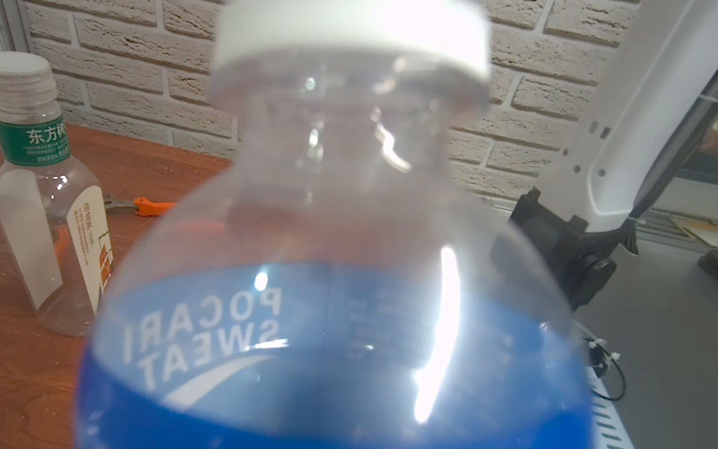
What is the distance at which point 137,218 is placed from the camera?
484mm

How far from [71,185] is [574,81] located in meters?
0.655

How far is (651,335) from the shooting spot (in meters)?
0.520

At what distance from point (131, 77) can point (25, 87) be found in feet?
1.586

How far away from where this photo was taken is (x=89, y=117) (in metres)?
0.686

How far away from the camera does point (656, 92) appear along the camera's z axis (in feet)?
1.037

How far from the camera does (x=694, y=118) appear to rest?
330 millimetres

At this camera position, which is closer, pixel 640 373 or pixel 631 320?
pixel 640 373

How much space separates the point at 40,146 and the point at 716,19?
436 mm

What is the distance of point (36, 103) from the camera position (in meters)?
0.238

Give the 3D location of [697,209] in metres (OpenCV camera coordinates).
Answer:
(0.639, -0.018, 0.859)

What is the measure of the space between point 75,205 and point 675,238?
900 millimetres

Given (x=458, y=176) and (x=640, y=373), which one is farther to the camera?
(x=458, y=176)

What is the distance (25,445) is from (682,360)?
659 mm

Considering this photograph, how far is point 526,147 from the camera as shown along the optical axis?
0.691 meters

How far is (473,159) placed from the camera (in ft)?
2.293

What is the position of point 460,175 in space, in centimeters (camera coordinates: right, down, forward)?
(16.4, -7.1, 71.2)

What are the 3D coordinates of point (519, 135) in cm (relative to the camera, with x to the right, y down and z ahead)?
(24.4, -12.4, 68.2)

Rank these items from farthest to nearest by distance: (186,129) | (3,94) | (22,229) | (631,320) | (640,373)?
(186,129)
(631,320)
(640,373)
(22,229)
(3,94)

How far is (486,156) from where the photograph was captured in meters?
0.696

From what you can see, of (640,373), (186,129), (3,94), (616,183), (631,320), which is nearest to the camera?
(3,94)

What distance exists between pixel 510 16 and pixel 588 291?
0.387 m
